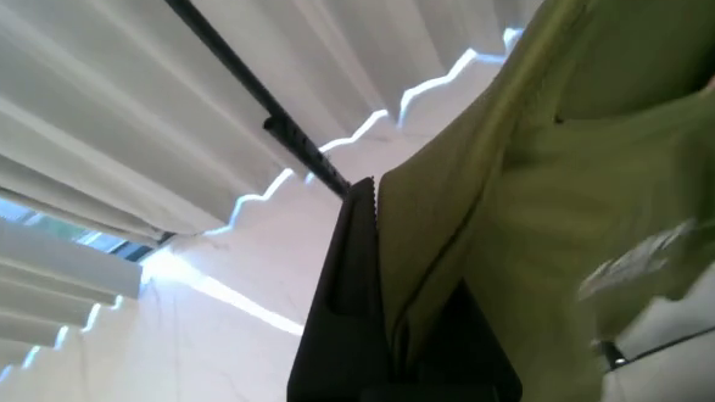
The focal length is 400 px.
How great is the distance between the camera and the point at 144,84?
1.123m

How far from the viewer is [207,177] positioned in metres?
1.475

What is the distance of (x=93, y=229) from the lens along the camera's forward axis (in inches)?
58.25

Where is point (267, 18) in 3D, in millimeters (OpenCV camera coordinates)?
(-254, -514, 1107)

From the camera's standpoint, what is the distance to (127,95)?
1129mm

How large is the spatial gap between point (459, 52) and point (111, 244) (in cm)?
160.3

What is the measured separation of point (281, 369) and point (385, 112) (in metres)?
0.948

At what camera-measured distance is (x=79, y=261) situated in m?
1.501

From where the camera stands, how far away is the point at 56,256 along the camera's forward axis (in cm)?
143.6

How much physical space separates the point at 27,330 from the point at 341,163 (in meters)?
1.512

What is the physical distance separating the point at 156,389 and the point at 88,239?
2.192 ft

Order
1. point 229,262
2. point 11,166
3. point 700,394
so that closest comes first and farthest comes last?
point 700,394 < point 11,166 < point 229,262

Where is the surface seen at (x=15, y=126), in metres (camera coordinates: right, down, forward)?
(-0.977, -0.214, 1.089)

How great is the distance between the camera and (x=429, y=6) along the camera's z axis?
1.229m

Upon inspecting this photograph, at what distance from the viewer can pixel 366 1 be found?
1164mm

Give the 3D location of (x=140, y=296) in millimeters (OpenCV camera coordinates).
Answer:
(-925, 409, 1649)

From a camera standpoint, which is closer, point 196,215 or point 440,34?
point 440,34

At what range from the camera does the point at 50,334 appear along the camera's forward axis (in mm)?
1693

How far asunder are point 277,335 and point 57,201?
895 mm

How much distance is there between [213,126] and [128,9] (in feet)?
1.393

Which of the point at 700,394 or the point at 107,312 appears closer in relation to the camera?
the point at 700,394

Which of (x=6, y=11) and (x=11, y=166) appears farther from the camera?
(x=11, y=166)

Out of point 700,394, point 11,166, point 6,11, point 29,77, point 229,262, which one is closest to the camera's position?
point 700,394
